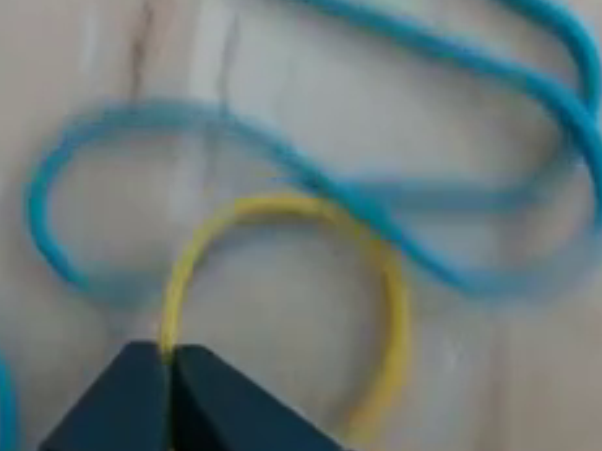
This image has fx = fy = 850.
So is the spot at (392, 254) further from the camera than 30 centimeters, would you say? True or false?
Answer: False.
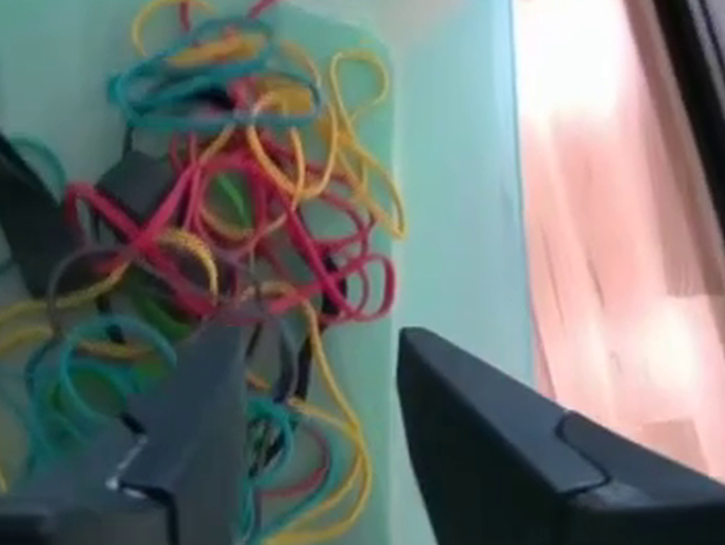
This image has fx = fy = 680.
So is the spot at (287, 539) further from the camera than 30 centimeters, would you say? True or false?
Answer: False.
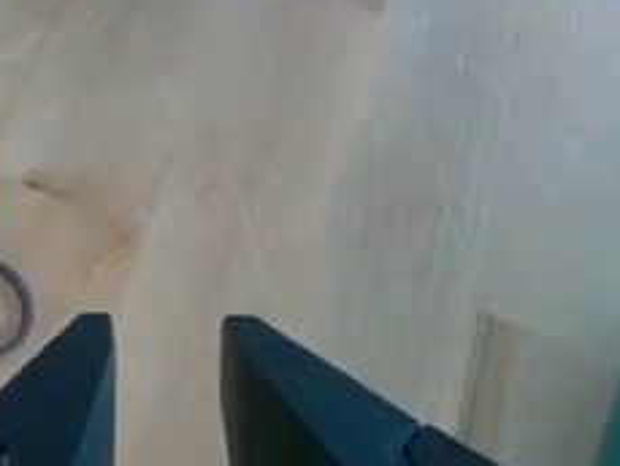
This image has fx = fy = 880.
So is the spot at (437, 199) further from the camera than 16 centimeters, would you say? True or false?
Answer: True.
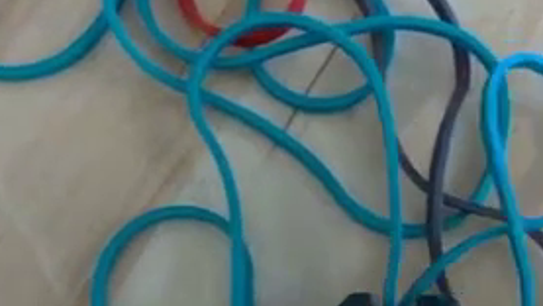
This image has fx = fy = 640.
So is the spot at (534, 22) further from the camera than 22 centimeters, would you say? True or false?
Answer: False.
